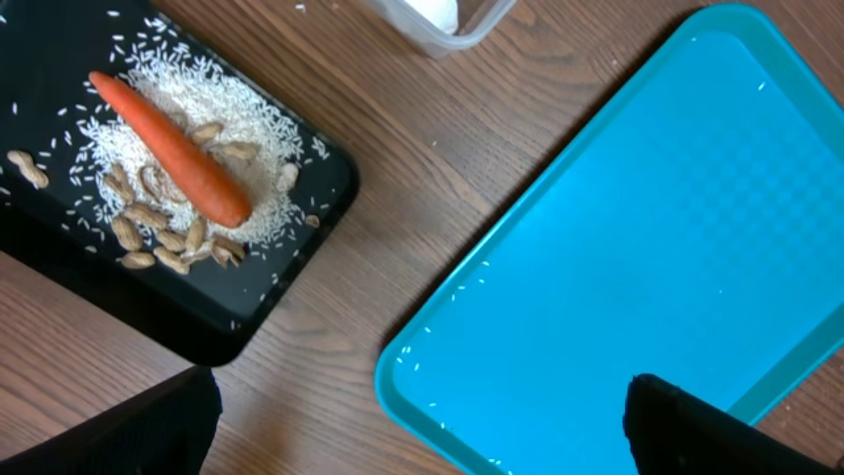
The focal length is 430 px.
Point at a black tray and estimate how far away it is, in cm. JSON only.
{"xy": [201, 312], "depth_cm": 32.9}
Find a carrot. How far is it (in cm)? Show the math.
Position in the image: (206, 185)
Edges: (101, 73), (242, 223)
Span in the image = √((242 - 101)² + (223 - 73)²) = 206 px
Physical span ≈ 13.5 cm
Depth = focal length × physical span / span in the image = 430 × 13.5 / 206 = 28.2 cm
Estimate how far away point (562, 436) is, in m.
0.380
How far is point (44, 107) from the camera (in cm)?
28.8
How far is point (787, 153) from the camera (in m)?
0.341
